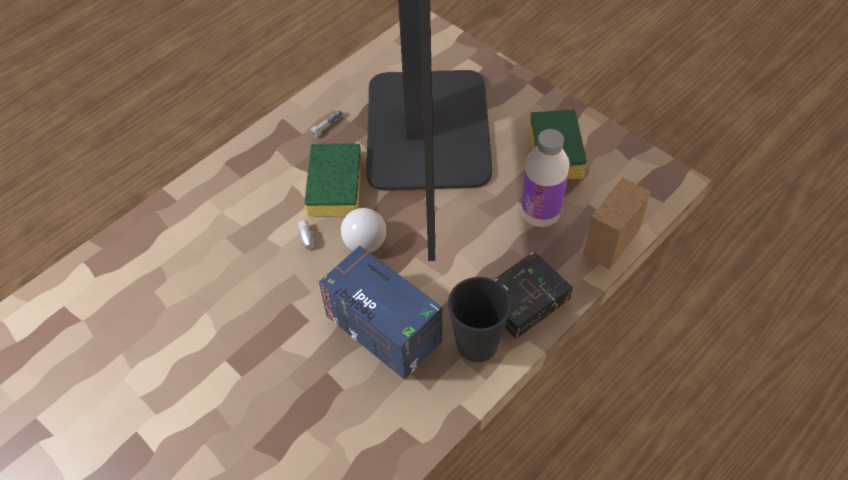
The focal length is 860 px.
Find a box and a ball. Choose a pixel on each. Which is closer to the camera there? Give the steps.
Box: at (382, 311), depth ≈ 94.4 cm
Ball: at (363, 229), depth ≈ 104.4 cm
Depths: 94.4 < 104.4
Closer to the camera: box
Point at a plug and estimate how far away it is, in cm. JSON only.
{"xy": [306, 235], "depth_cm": 108.2}
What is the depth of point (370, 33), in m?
2.23
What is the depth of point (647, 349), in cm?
167.2
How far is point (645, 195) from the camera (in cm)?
102.8
